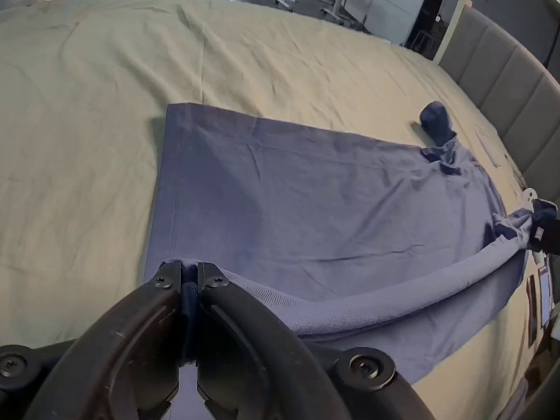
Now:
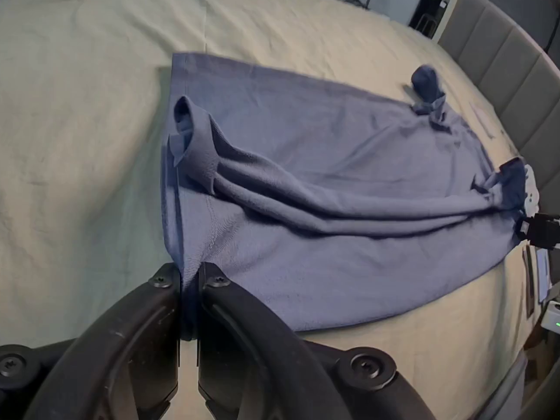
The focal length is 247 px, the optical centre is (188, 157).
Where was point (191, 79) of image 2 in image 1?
[187, 140]
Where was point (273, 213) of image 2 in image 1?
hidden
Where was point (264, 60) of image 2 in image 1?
[266, 110]
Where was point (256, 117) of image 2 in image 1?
[259, 191]
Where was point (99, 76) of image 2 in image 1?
[82, 133]
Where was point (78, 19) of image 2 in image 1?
[65, 55]
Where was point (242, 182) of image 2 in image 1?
hidden
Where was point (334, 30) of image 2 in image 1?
[339, 63]
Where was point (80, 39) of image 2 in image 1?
[65, 82]
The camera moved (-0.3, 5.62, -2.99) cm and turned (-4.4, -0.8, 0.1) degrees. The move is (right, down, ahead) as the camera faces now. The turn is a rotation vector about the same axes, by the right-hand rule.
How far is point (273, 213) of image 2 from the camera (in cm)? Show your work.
In image 1: hidden, so can't triangulate
Estimated depth ~ 17.6 cm
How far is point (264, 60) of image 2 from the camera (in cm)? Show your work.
In image 1: (266, 110)
Lens distortion: too large to triangulate
Estimated depth ~ 32.7 cm
